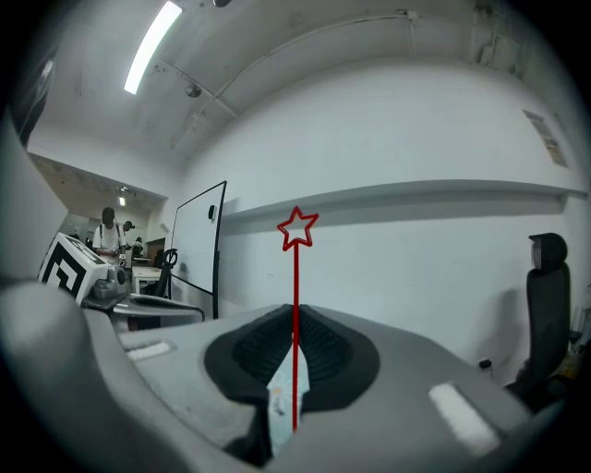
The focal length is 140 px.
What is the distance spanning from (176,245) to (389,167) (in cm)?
210.7

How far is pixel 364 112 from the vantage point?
0.719 metres

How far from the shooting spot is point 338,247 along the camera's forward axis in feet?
2.726

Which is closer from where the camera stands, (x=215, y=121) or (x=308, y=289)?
(x=308, y=289)

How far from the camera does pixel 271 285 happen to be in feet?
3.329

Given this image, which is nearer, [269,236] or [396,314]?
[396,314]

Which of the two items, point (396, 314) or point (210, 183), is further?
point (210, 183)

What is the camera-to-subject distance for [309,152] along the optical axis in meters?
0.865

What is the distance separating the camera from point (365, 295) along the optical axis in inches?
27.86

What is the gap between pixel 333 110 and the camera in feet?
2.748

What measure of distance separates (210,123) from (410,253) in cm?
299.6

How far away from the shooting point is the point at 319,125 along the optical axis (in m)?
0.874

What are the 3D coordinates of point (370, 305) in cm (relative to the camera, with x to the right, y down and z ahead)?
(41.5, 39.3, 68.1)

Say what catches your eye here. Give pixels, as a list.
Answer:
- star stick (296, 276)

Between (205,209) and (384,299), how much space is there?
1.496 meters

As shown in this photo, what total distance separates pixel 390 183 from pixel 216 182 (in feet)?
5.341

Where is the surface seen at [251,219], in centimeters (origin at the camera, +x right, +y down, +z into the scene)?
(-40.9, -14.4, 122.8)

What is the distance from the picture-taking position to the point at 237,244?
1.264 m
